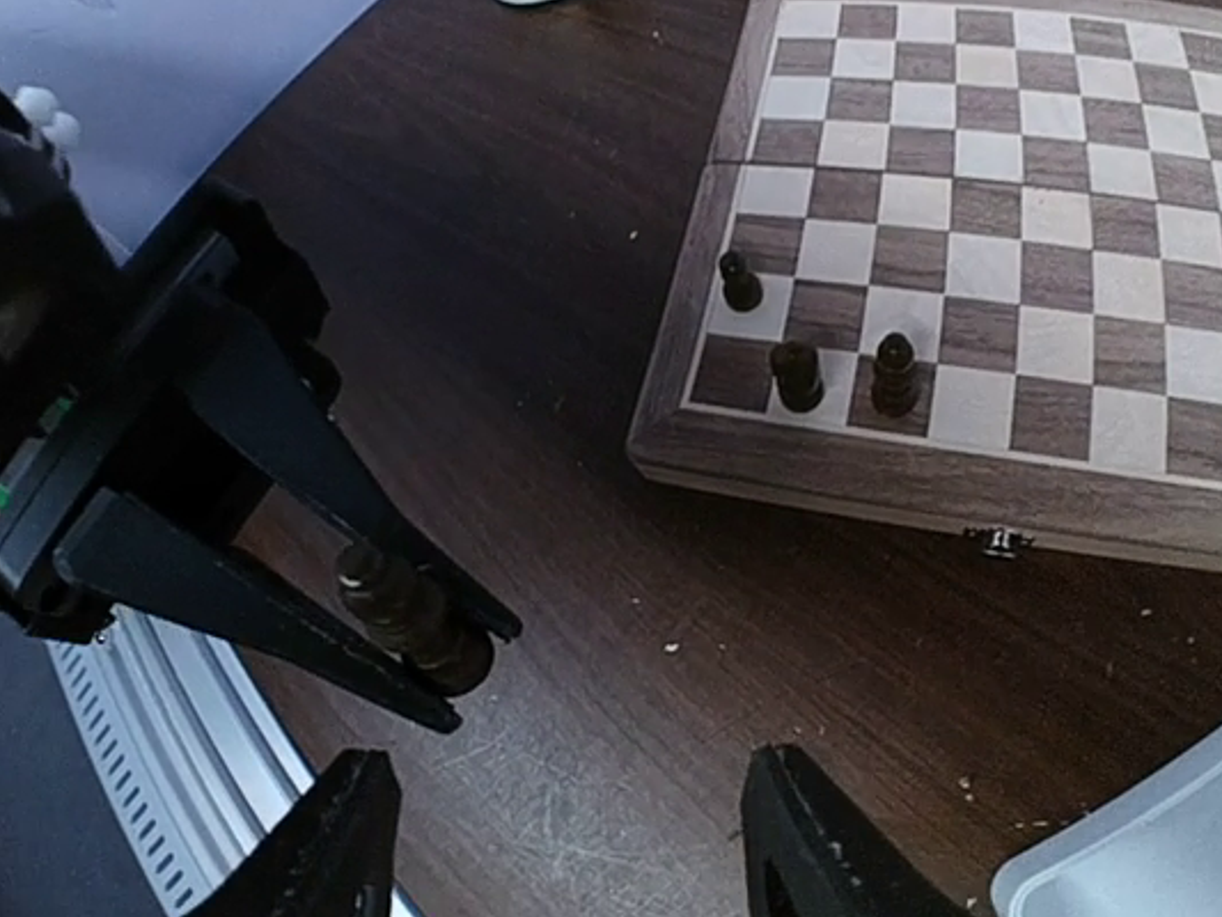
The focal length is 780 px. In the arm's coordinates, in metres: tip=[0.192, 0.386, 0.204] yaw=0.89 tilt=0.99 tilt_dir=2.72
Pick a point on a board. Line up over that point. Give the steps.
Board: pixel (1021, 179)
Spot straight below the gripper: (770, 777)
Error right in the image ≈ 0.145 m
Error up in the image ≈ 0.210 m
Image right, in the arm's axes = (cos(yaw), sin(yaw)) = (cos(0.89), sin(0.89)) = (0.629, 0.777)
Image up, in the arm's axes = (-sin(yaw), cos(yaw)) = (-0.777, 0.629)
Move = error right · image right + error up · image up = 0.145 · (0.629, 0.777) + 0.210 · (-0.777, 0.629) = (-0.072, 0.245) m
Target = tip + move = (0.192, 0.386) + (-0.072, 0.245) = (0.120, 0.631) m
Distance to move = √((-0.072)² + 0.245²) = 0.255 m
Lined up already (within 0.02 m)? 0.255 ≥ 0.02, so no
